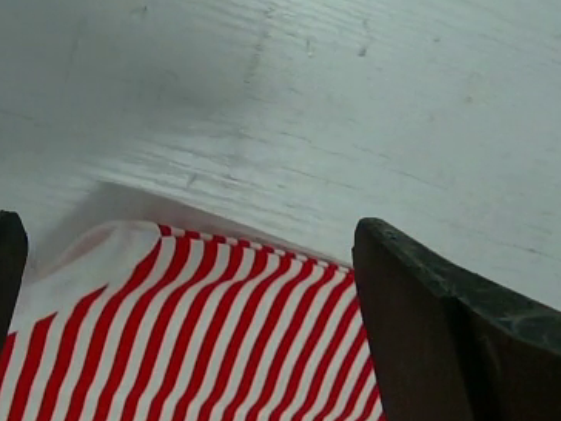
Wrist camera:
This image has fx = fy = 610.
(1) From this vantage point, how far off is the spot at (426, 153)?
A. 0.142 m
B. 0.206 m
Solution: B.
(2) Give the depth of the spot at (47, 50) relative to the camera.
A. 0.151 m
B. 0.349 m
C. 0.230 m
Solution: A.
(3) Compute the depth of the spot at (369, 43) in camera coordinates.
A. 0.317 m
B. 0.181 m
Solution: B.
(4) Where along the depth axis is the spot at (406, 185), counting from the camera?
A. 0.210 m
B. 0.554 m
C. 0.900 m
D. 0.341 m
Solution: A.
(5) Can you see whether the spot at (33, 122) or the spot at (238, 392) is farther from the camera?
A. the spot at (33, 122)
B. the spot at (238, 392)
Solution: B.
(6) What's the camera depth reading for the spot at (467, 357)?
A. 0.043 m
B. 0.089 m
Solution: B.
